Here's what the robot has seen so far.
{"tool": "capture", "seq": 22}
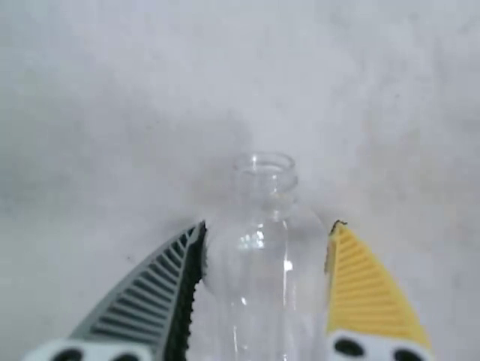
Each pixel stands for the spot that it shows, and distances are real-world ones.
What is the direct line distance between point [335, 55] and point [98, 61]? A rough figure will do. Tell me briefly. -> That's roughly 74 millimeters.
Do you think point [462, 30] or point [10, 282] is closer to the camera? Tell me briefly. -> It looks like point [462, 30] is nearer.
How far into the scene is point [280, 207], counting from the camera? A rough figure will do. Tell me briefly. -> It's 119 millimeters away.
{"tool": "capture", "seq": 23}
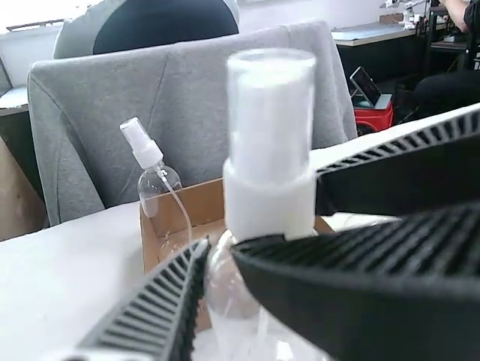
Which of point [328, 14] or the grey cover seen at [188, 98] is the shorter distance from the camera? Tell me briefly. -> That's the grey cover seen at [188, 98].
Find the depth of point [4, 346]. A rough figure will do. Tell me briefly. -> 310 millimeters from the camera.
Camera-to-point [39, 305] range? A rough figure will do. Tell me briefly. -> Maybe 351 millimeters.
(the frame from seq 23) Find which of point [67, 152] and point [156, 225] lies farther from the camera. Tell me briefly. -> It would be point [67, 152].
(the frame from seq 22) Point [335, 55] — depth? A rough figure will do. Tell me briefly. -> 106 millimeters, roughly.
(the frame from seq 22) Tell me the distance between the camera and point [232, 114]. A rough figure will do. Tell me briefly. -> About 114 millimeters from the camera.
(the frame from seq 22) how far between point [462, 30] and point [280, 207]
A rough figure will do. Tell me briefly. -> 79 millimeters or so.
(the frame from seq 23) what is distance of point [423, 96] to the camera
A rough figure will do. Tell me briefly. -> The depth is 1601 millimeters.
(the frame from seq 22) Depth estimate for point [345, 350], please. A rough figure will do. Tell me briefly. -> It's 75 millimeters away.
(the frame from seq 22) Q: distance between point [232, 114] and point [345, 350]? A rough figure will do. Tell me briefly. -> Looks like 76 millimeters.
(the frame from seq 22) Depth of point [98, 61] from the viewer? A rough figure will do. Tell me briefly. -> I'd estimate 107 millimeters.
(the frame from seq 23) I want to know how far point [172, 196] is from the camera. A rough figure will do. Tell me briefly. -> Approximately 342 millimeters.
